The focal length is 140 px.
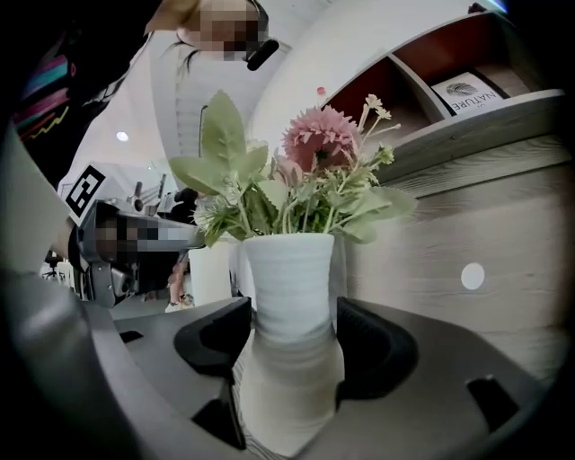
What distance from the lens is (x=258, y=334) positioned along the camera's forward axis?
0.076 m

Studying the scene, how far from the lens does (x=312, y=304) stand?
0.075 meters

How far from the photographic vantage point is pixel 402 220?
0.249 metres

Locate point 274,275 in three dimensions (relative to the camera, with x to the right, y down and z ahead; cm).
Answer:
(-0.8, 2.7, 7.6)

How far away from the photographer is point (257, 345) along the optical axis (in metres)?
0.071

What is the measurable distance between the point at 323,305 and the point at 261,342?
0.153 ft

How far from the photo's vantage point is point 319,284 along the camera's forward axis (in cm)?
8.1

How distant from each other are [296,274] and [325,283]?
0.99 inches

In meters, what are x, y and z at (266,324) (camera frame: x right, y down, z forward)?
(-0.014, 0.061, 0.075)

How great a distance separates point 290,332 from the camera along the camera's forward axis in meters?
0.070

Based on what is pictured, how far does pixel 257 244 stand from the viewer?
7.9 cm

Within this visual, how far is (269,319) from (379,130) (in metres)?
0.511

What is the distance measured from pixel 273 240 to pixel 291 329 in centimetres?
5.5

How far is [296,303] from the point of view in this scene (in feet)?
0.241

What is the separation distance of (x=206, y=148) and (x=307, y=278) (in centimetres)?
11.7

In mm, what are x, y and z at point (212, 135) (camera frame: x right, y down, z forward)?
(-56, -70, 82)

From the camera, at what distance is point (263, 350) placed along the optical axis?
67 mm
